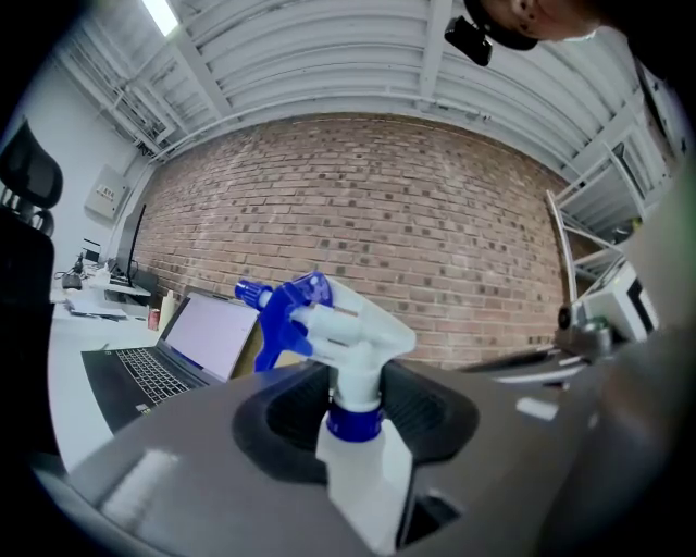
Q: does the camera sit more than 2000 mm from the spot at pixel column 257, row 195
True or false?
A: false
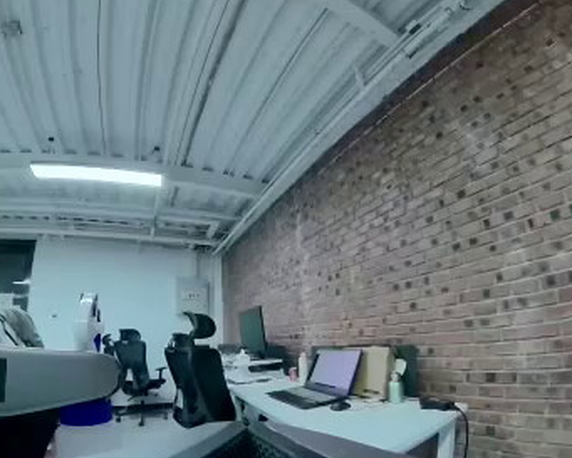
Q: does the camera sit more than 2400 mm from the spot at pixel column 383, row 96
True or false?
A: false
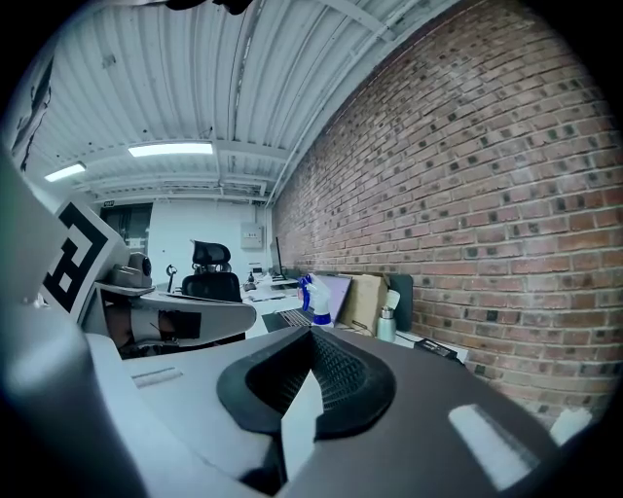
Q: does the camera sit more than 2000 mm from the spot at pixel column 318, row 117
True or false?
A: false
